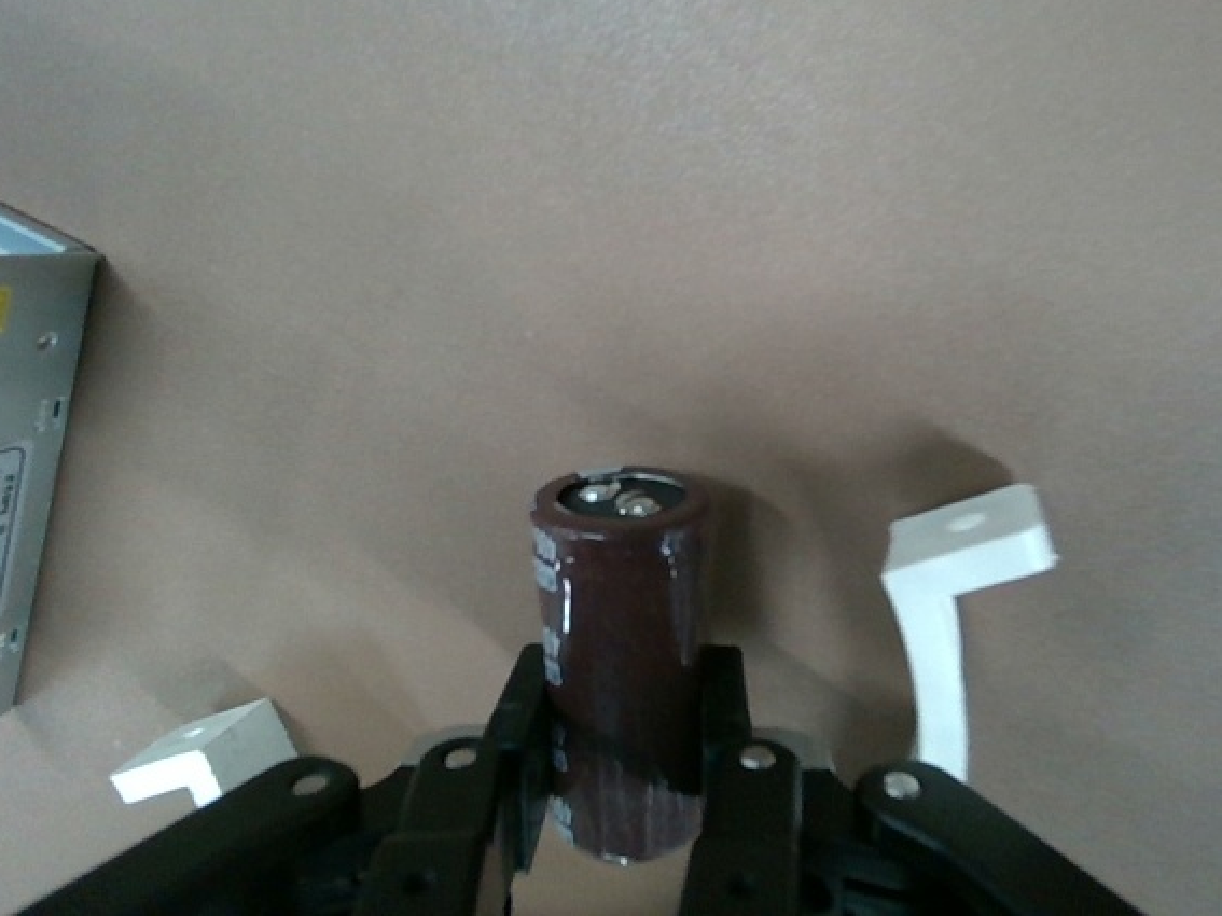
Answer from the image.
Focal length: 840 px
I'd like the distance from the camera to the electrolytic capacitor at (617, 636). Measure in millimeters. 130 mm
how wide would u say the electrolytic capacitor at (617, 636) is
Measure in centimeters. 2.5 cm
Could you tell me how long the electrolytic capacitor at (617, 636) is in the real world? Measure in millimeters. 65 mm
